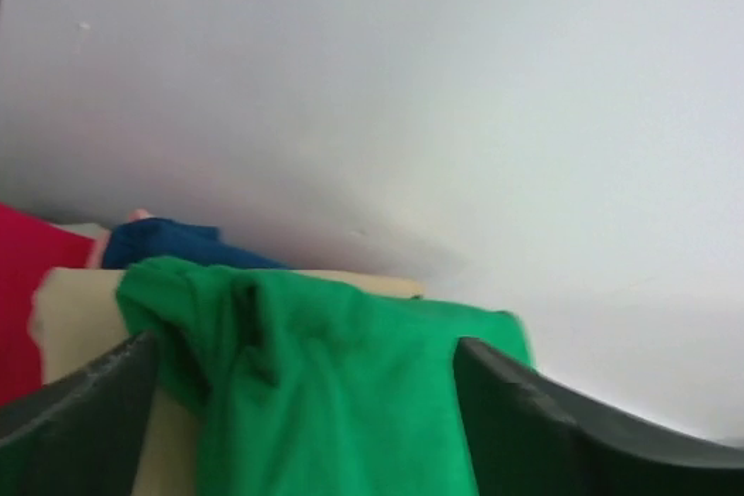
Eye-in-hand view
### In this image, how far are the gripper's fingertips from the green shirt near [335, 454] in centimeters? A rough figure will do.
4 cm, roughly.

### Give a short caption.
Colorful fabrics in front of a robot gripper

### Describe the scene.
A piece of bright green fabric with some folds sits between two dark, blurry gripper fingers. Behind and to the left of it are beige, dark blue and red items that look like fabric. The background is a plain, pale grey-white surface.

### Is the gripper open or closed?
The gripper is open, with its two fingers spread wide apart.

